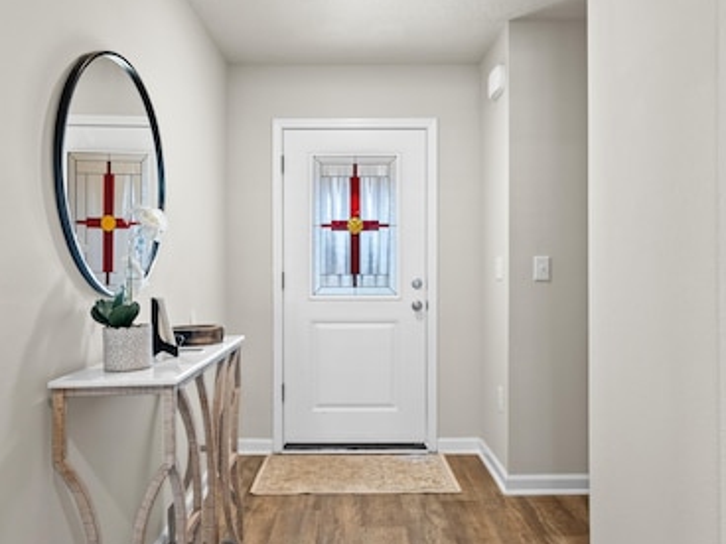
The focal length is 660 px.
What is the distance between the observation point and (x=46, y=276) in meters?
1.70

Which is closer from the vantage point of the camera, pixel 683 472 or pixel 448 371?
pixel 683 472

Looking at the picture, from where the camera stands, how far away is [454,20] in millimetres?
3372

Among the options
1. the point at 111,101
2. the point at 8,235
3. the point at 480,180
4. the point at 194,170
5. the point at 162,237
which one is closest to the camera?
the point at 8,235

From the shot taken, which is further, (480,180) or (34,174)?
(480,180)

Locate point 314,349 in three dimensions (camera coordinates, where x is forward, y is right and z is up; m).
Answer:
(4.12, -0.30, -0.48)

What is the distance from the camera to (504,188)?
3.49m

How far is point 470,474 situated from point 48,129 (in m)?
2.87

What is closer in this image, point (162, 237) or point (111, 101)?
point (111, 101)

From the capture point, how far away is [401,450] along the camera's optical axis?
4.07 metres

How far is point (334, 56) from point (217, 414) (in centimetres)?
240

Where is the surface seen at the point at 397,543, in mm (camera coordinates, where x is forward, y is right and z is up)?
(2758, 143, -1118)

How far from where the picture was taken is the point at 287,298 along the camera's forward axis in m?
4.10

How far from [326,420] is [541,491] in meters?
1.36

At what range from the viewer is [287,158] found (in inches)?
161

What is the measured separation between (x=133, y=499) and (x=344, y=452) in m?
1.89

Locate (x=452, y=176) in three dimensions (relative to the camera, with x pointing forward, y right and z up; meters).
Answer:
(4.08, 0.56, 0.60)

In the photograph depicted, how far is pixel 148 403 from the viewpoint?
2.49m

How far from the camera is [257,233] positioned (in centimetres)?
409

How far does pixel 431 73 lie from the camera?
408cm

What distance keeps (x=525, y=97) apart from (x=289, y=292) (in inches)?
71.3

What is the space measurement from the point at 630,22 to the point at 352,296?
2580 millimetres

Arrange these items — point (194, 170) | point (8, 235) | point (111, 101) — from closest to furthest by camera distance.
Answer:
point (8, 235), point (111, 101), point (194, 170)
